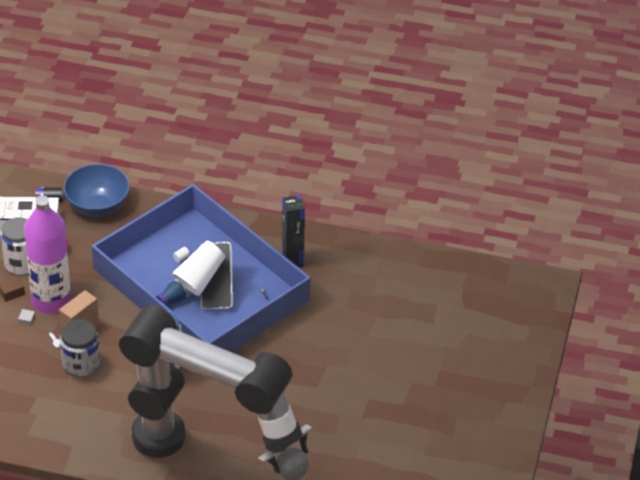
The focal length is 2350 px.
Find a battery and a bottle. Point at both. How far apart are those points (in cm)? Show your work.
Battery: at (50, 193), depth ≈ 544.6 cm
Bottle: at (47, 258), depth ≈ 509.5 cm
Offset in the image plane ≈ 15.2 cm
Depth offset = 544.6 - 509.5 = 35.1 cm
Total distance = √(offset in the image plane² + depth offset²) = √(15.2² + 35.1²) = 38.2 cm
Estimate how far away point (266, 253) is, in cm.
529.8
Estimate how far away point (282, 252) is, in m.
5.339
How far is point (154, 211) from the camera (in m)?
5.355
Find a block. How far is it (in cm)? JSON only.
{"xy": [12, 290], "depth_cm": 523.0}
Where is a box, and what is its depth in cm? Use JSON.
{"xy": [293, 229], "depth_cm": 524.0}
